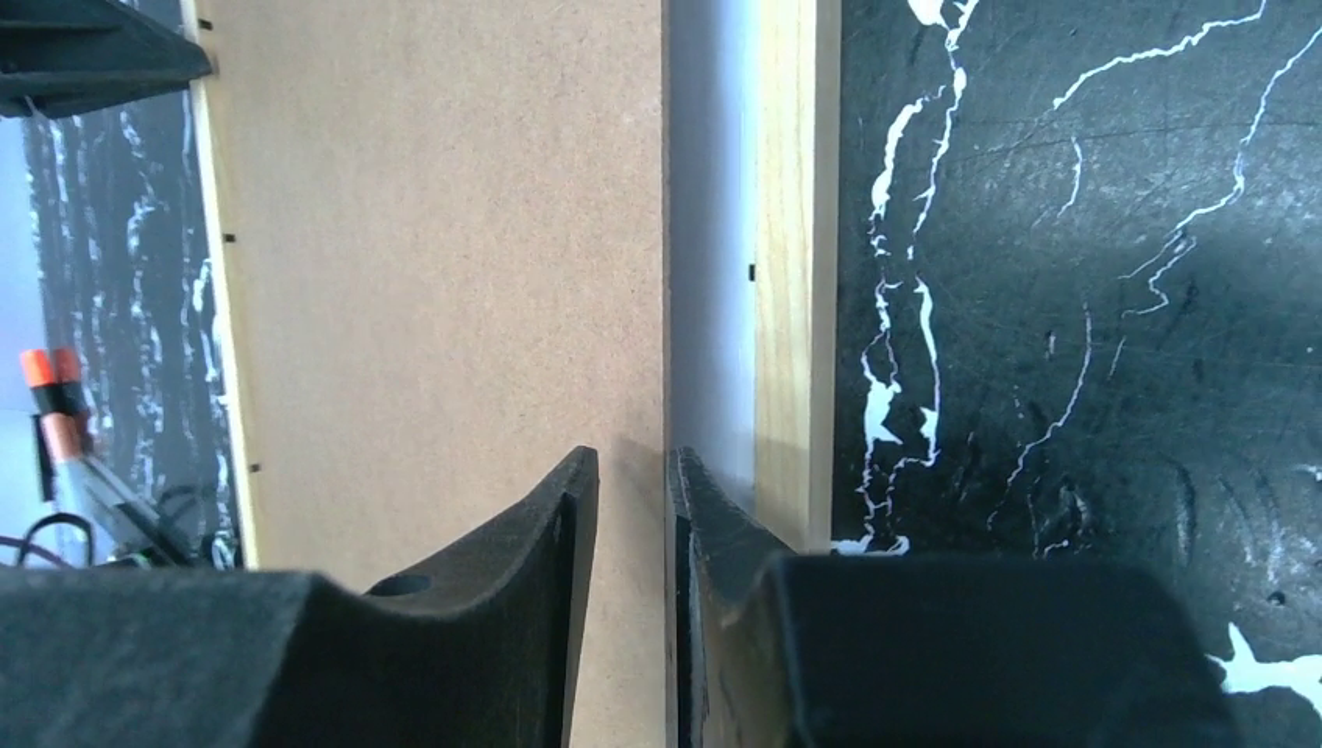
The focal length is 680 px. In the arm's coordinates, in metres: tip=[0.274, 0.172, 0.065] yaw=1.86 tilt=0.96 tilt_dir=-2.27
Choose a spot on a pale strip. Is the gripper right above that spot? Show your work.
Pale strip: pixel (710, 234)
Spot straight below the gripper: (740, 427)
Error right in the picture ≈ -0.009 m
Error up in the picture ≈ 0.053 m
Picture right, in the arm's axes = (cos(yaw), sin(yaw)) = (cos(1.86), sin(1.86)) = (-0.285, 0.958)
Picture up, in the arm's axes = (-sin(yaw), cos(yaw)) = (-0.958, -0.285)
Move = error right × picture right + error up × picture up = -0.009 × (-0.285, 0.958) + 0.053 × (-0.958, -0.285) = (-0.048, -0.024) m
Goal = tip + move = (0.274, 0.172) + (-0.048, -0.024) = (0.226, 0.148) m
Distance to move = √((-0.048)² + (-0.024)²) = 0.054 m
Lined up (within 0.02 m)? 0.054 ≥ 0.02, so no
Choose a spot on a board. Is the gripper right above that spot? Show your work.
Board: pixel (437, 281)
Spot straight below the gripper: (740, 427)
Error right in the picture ≈ -0.122 m
Error up in the picture ≈ 0.042 m
Picture right, in the arm's axes = (cos(yaw), sin(yaw)) = (cos(1.86), sin(1.86)) = (-0.285, 0.958)
Picture up, in the arm's axes = (-sin(yaw), cos(yaw)) = (-0.958, -0.285)
Move = error right × picture right + error up × picture up = -0.122 × (-0.285, 0.958) + 0.042 × (-0.958, -0.285) = (-0.005, -0.129) m
Goal = tip + move = (0.274, 0.172) + (-0.005, -0.129) = (0.269, 0.043) m
Distance to move = √((-0.005)² + (-0.129)²) = 0.129 m
Lined up (within 0.02 m)? 0.129 ≥ 0.02, so no
